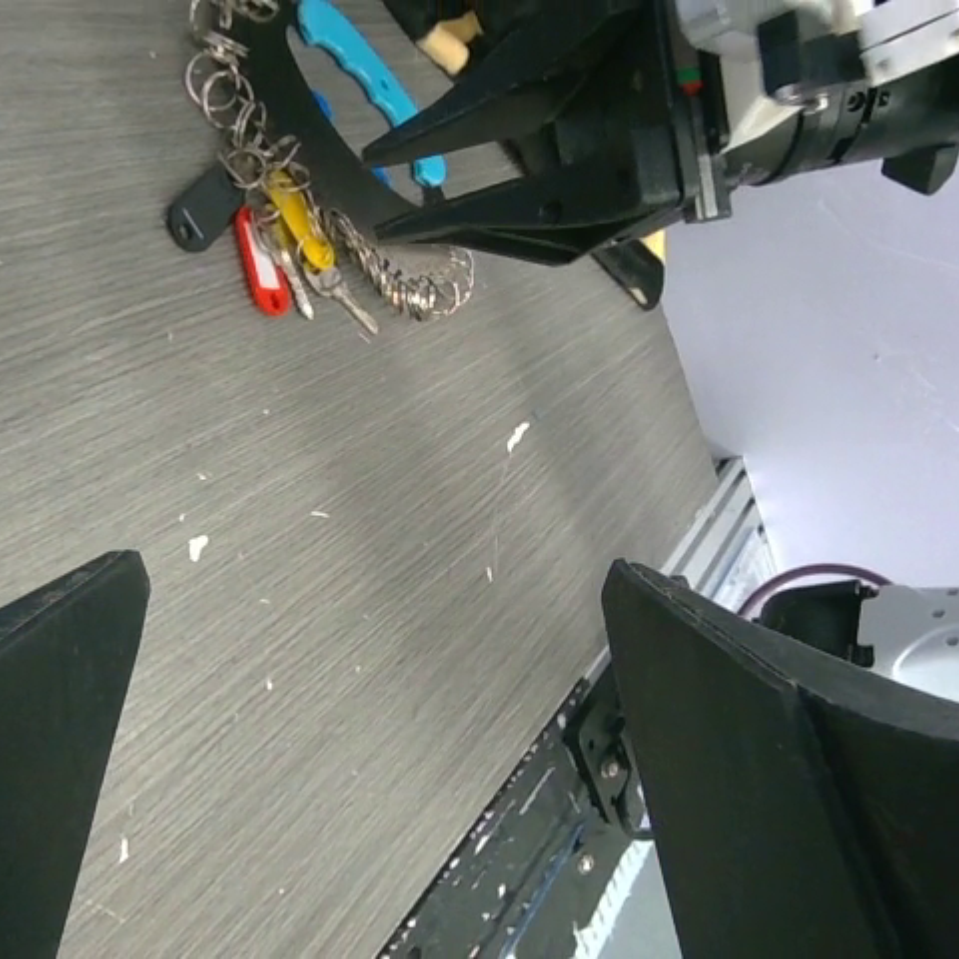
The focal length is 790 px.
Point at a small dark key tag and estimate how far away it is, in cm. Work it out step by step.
Pixel: (204, 210)
Opposite edges: (185, 190), (224, 229)
Size in pixels = sqrt((224 - 185)^2 + (229 - 190)^2) = 55 px
True size: about 2.2 cm
Distance = focal length * true size / size in pixels = 790 * 2.2 / 55 = 31.6 cm
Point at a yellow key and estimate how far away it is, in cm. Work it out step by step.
Pixel: (288, 198)
Opposite edges: (273, 172), (327, 268)
Size in pixels = sqrt((327 - 273)^2 + (268 - 172)^2) = 110 px
True size: about 4.8 cm
Distance = focal length * true size / size in pixels = 790 * 4.8 / 110 = 34.5 cm
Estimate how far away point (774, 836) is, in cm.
8.6
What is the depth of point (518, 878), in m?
0.41
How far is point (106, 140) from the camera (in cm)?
29.7
